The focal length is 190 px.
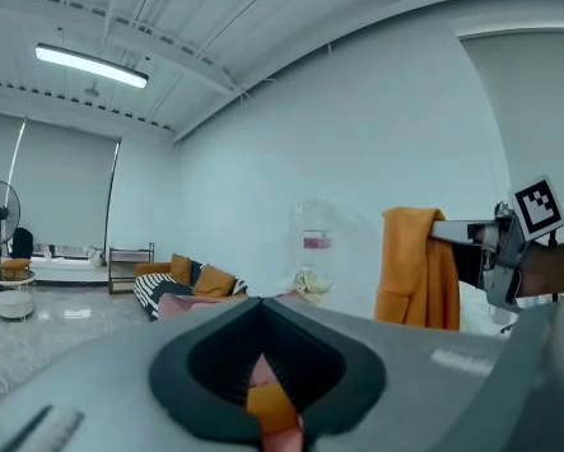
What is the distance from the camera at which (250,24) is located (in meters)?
1.074

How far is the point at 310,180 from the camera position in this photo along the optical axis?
1.383 m

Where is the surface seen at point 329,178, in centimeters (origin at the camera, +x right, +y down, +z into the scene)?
(33.0, -32.1, 129.3)

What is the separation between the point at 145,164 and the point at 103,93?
130.6 centimetres

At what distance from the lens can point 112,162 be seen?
90.87 inches

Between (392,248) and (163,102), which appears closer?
(392,248)

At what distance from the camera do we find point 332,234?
111.1 centimetres

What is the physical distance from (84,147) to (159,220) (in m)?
1.772

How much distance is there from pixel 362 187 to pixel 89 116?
3.738 meters

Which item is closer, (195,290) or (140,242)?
(195,290)

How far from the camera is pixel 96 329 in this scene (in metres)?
1.309

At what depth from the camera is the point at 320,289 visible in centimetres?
90.8

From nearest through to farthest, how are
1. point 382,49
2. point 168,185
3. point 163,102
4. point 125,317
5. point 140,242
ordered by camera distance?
point 382,49 → point 125,317 → point 163,102 → point 140,242 → point 168,185

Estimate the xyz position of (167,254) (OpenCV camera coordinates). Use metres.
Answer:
(-1.895, 0.509, 2.877)

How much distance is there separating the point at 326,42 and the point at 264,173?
48.66 inches

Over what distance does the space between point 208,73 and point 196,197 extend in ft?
5.100

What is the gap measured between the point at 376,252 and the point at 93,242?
3631 millimetres

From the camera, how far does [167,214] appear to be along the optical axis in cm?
291.2

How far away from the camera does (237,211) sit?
1.864 m

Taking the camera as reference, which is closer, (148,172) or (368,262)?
(368,262)

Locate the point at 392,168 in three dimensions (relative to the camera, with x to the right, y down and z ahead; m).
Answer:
(0.664, -0.324, 1.042)

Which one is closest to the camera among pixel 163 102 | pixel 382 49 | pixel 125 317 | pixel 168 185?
pixel 382 49

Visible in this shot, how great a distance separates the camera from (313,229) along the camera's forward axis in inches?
40.53
